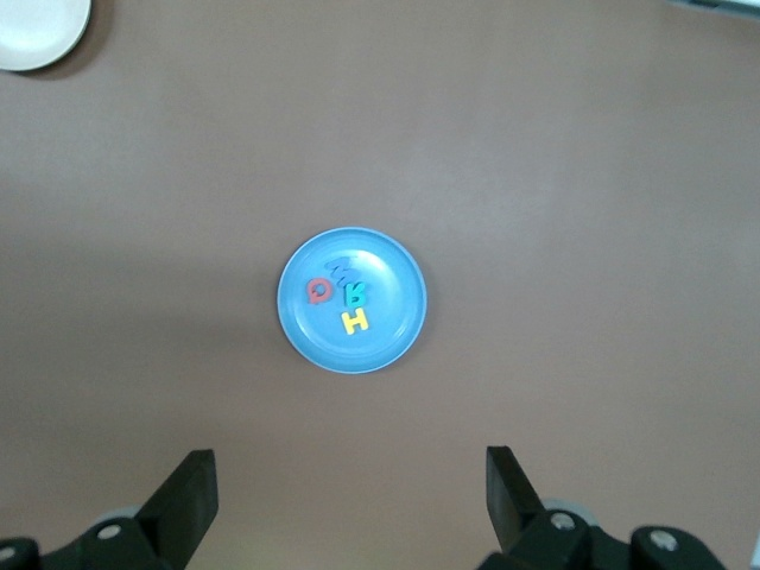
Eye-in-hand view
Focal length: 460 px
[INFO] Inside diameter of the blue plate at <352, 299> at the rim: 18 centimeters
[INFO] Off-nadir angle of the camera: 6°
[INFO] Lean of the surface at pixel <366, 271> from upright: 89°
